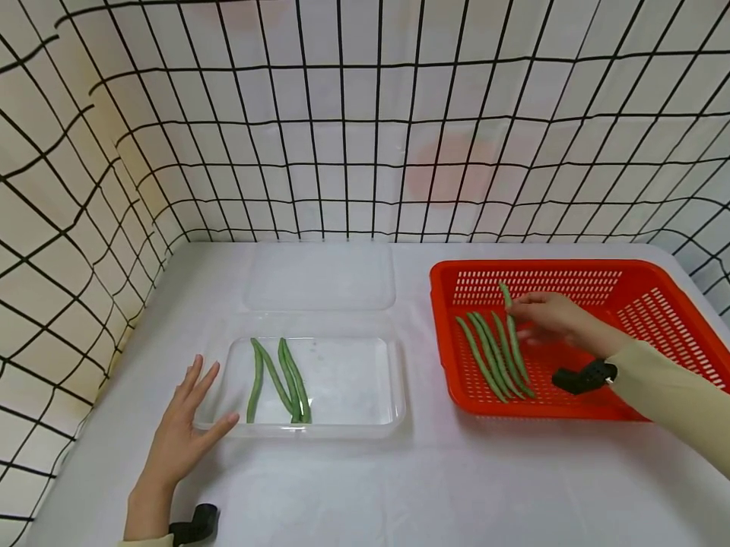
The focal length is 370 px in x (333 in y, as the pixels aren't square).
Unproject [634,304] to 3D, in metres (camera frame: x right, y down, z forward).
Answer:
(0.425, 0.056, 0.625)

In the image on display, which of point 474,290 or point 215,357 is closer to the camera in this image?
point 215,357

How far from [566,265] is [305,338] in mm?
447

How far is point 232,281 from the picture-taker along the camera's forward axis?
27.85 inches

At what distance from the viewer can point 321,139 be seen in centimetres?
61.1

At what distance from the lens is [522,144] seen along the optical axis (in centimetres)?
60.5

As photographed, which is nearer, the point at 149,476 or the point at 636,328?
the point at 149,476

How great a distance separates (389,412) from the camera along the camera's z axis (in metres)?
0.540

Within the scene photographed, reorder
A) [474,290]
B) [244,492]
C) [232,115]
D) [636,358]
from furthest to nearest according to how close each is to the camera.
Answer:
[474,290] → [232,115] → [244,492] → [636,358]

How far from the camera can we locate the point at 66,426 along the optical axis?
46.5cm

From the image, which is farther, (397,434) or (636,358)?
(397,434)

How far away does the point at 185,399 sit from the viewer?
45.3 centimetres

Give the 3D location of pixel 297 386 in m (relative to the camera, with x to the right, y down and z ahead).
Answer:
(-0.103, 0.191, 0.551)

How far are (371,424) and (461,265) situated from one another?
30.9cm

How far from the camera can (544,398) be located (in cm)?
55.5

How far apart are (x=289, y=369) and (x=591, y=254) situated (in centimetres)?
61.5

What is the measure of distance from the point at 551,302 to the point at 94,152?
0.654 m

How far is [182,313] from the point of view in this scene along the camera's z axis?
65.2 cm

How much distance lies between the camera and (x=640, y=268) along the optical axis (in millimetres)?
602

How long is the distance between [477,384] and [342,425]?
0.217 m

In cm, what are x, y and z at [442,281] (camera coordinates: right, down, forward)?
(11.9, 1.3, 58.2)

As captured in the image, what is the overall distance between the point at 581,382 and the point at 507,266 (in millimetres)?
238

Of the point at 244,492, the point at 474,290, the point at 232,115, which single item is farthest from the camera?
the point at 474,290
